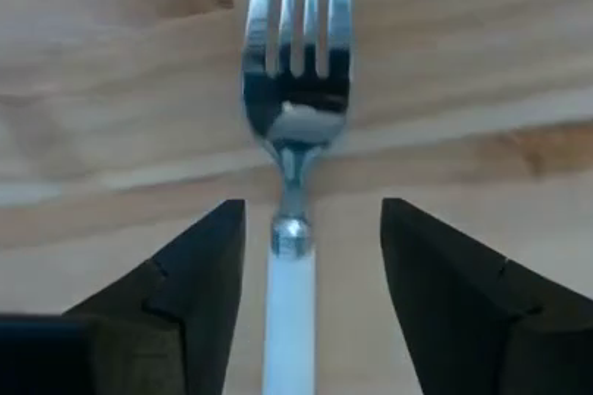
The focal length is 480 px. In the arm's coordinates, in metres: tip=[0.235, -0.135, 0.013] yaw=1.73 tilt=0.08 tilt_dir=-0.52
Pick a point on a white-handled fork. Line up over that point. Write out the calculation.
White-handled fork: pixel (297, 91)
Going straight down, the gripper lands at: (316, 166)
Error right in the picture ≈ -0.006 m
Error up in the picture ≈ 0.028 m
Picture right, in the arm's axes = (cos(yaw), sin(yaw)) = (cos(1.73), sin(1.73)) = (-0.159, 0.987)
Picture up, in the arm's axes = (-sin(yaw), cos(yaw)) = (-0.987, -0.159)
Move = error right * picture right + error up * picture up = -0.006 * (-0.159, 0.987) + 0.028 * (-0.987, -0.159) = (-0.027, -0.010) m
Goal = tip + move = (0.235, -0.135) + (-0.027, -0.010) = (0.208, -0.145) m
Length of the move = sqrt((-0.027)^2 + (-0.010)^2) = 0.029 m
Lined up before moving (within 0.02 m)? 0.029 >= 0.02, so no
